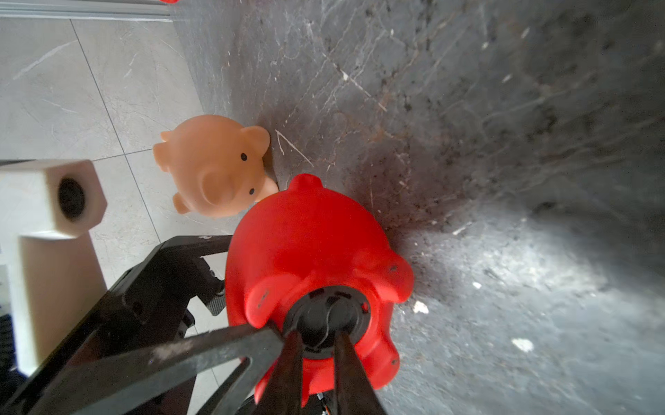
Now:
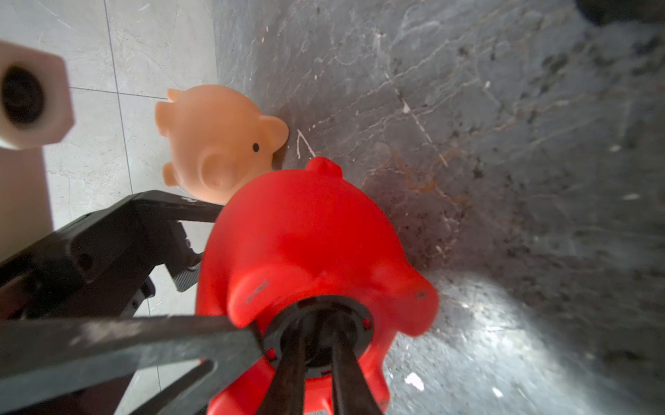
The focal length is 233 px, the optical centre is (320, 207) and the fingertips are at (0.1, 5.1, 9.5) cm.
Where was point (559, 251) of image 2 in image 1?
[478, 144]
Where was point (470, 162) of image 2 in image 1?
[400, 100]
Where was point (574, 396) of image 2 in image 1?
[525, 259]
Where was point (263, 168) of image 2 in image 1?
[256, 174]
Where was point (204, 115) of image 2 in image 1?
[194, 143]
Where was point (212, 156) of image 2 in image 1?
[208, 175]
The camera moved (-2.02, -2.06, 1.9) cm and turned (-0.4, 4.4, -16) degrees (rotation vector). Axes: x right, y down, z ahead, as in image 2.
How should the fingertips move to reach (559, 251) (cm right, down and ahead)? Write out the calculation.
Same point in image 1: (478, 144)
Lens distortion: small
Without the rotation = (478, 144) rotated by (0.4, -4.4, 16) degrees = (464, 187)
Disparity in x = 464 − 559 = -95 px
Pixels from centre = 464 − 320 = 144 px
Depth = (focal length × move right − pixels from centre × move ahead) ÷ disparity = (233 × (-2.02) − 144 × 1.9) ÷ (-95) = (-470.66 − 273.6) ÷ (-95) = -744.26 ÷ (-95) = 7.8 cm
Right of the camera = (x − centre x) × depth ÷ focal length = (559 − 320) × 7.8 ÷ 233 = 8.0 cm
Down from the camera = (y − centre y) × depth ÷ focal length = (251 − 207) × 7.8 ÷ 233 = 1.5 cm
Offset = (right, down, depth) − fingertips = (8.0, 1.5, 7.8) − (0.1, 5.1, 9.5) = (7.9, -3.6, -1.7) cm
Would closing now pinch that exact spot? no
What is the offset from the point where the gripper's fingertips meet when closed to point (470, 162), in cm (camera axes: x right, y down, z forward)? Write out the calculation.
Same point in image 1: (400, 100)
Lens distortion: small
Without the rotation = (400, 100) rotated by (0.4, -4.4, 16) degrees = (407, 124)
Disparity in x = 407 − 470 = -63 px
Pixels from centre = 407 − 320 = 87 px
Depth = (focal length × move right − pixels from centre × move ahead) ÷ disparity = (233 × (-2.02) − 87 × 1.9) ÷ (-63) = (-470.66 − 165.3) ÷ (-63) = -635.96 ÷ (-63) = 10.1 cm
Right of the camera = (x − centre x) × depth ÷ focal length = (470 − 320) × 10.1 ÷ 233 = 6.5 cm
Down from the camera = (y − centre y) × depth ÷ focal length = (162 − 207) × 10.1 ÷ 233 = -2.0 cm
Offset = (right, down, depth) − fingertips = (6.5, -2.0, 10.1) − (0.1, 5.1, 9.5) = (6.4, -7.1, 0.6) cm
Would closing now pinch that exact spot? no
